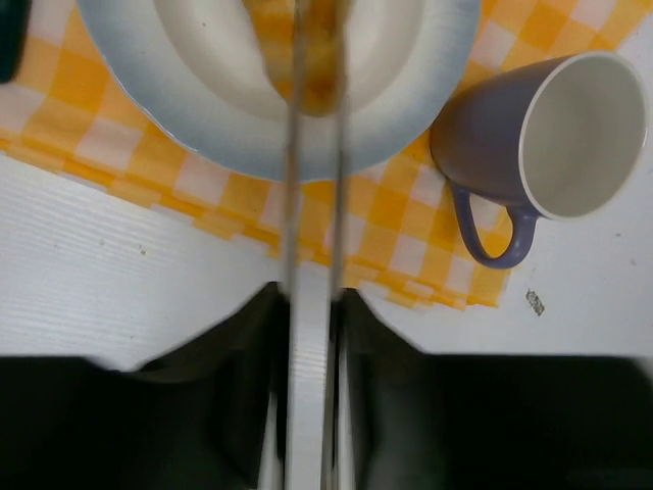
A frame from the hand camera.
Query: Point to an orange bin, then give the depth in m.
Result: not in view
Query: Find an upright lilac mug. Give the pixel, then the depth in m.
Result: (x=571, y=133), 0.228 m
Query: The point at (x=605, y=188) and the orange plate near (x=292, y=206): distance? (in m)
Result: orange plate not visible
